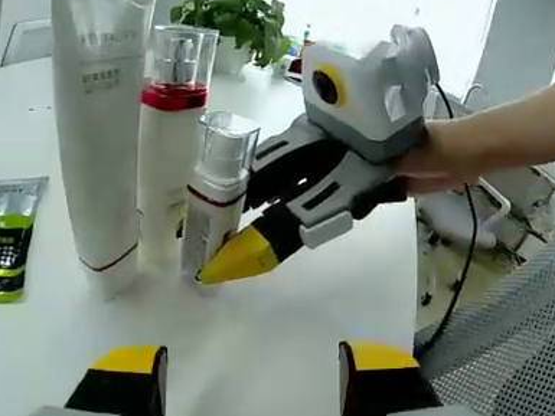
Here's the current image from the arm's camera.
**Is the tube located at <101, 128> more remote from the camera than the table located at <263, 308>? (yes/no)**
no

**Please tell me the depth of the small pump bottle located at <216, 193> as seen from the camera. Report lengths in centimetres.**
16 cm

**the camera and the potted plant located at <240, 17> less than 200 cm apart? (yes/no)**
yes

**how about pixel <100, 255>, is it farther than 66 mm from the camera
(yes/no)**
yes

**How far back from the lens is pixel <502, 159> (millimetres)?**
185 mm

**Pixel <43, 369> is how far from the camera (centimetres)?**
12 cm

